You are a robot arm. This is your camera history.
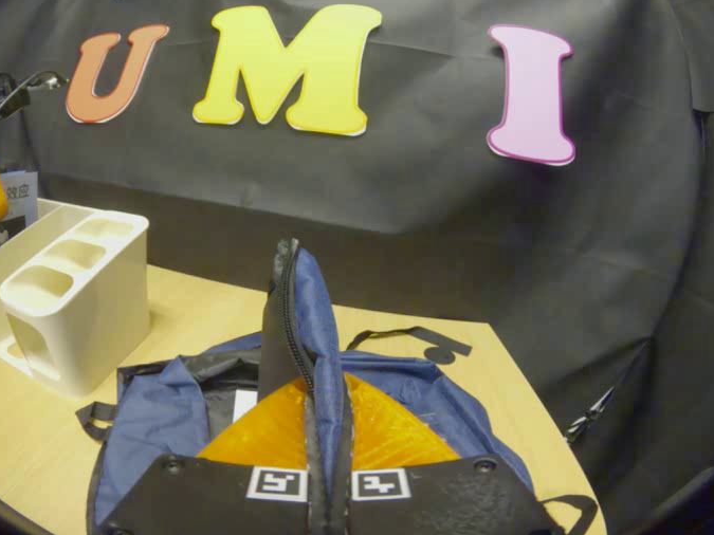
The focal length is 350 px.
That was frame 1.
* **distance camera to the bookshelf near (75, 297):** 249 millimeters
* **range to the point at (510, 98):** 473 millimeters
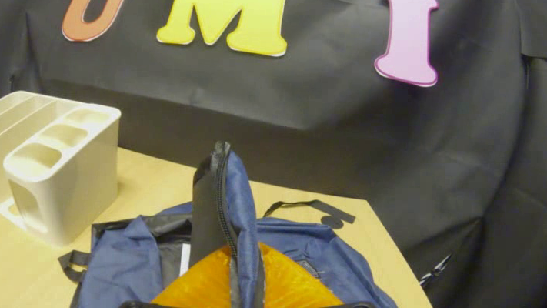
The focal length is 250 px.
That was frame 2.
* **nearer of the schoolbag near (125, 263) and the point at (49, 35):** the schoolbag near (125, 263)
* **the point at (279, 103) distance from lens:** 574 millimeters
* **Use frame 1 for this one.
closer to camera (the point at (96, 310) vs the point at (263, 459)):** the point at (263, 459)
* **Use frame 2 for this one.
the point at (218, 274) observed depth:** 102 millimeters
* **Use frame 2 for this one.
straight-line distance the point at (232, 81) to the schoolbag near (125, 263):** 493 millimeters
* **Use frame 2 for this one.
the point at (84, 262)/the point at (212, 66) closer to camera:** the point at (84, 262)
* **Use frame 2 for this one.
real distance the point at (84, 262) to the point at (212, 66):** 547 millimeters
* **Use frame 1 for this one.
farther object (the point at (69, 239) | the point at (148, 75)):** the point at (148, 75)
